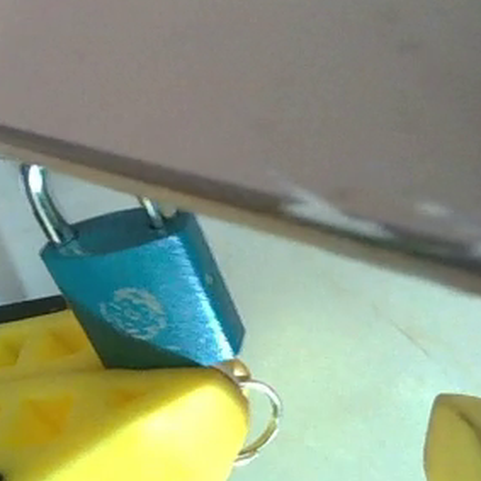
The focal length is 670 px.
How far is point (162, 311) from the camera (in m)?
0.10
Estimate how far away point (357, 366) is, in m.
0.13
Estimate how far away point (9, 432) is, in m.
0.10
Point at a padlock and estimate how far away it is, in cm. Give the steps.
Position in the image: (136, 274)
Edges: (60, 291), (202, 229)
Size in pixels = sqrt((202 - 60)**2 + (291 - 229)**2) = 155 px
Physical size ~ 2.4 cm
Distance = focal length * physical size / size in pixels = 670 * 2.4 / 155 = 10.4 cm
